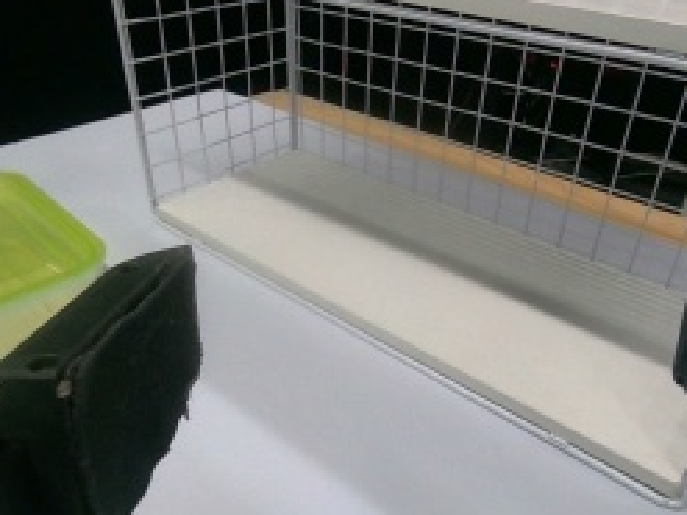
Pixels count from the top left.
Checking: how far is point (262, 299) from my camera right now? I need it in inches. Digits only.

15.6

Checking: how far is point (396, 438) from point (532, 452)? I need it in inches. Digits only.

2.6

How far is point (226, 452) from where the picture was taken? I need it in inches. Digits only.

11.5

